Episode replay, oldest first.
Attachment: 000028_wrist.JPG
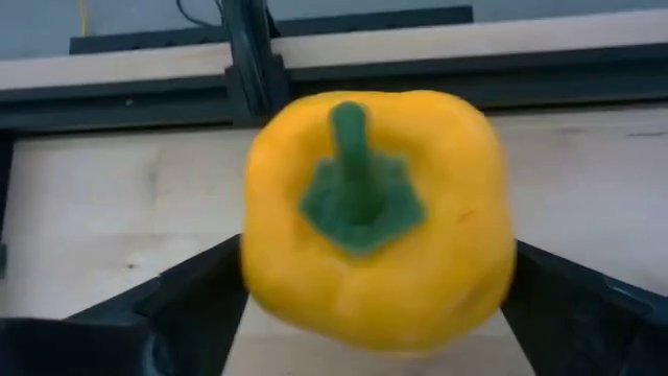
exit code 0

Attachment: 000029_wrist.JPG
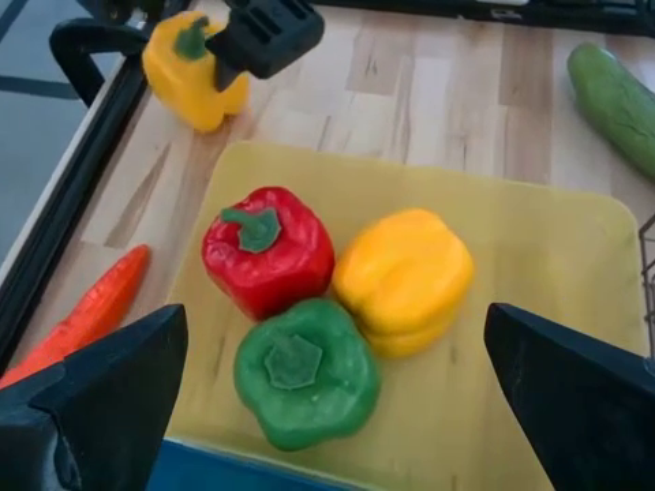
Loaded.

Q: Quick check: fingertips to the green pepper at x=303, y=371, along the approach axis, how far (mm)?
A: 90mm
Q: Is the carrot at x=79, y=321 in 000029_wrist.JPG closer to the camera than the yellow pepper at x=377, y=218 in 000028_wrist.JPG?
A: No
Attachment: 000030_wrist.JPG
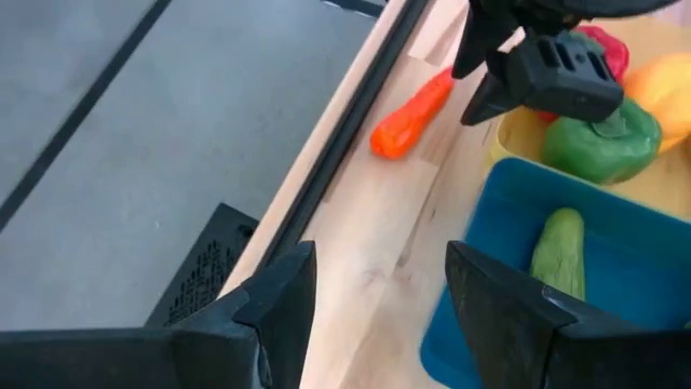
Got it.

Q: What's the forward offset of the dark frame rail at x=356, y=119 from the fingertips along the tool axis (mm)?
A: 284mm
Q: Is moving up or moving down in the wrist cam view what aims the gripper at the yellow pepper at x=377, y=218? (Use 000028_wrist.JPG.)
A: Up
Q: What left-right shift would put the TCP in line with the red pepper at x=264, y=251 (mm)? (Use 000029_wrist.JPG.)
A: Left: 29mm
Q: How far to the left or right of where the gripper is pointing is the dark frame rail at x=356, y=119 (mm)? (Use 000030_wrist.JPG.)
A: Left: 3mm
